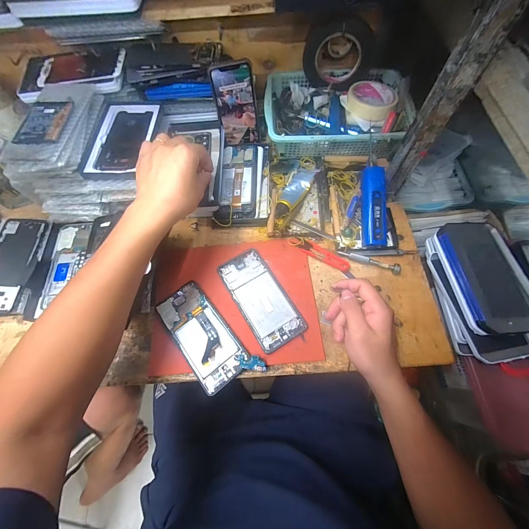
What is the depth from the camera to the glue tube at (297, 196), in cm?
46.4
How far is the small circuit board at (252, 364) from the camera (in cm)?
35.4
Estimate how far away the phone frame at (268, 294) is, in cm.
40.3
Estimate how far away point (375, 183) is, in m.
0.404
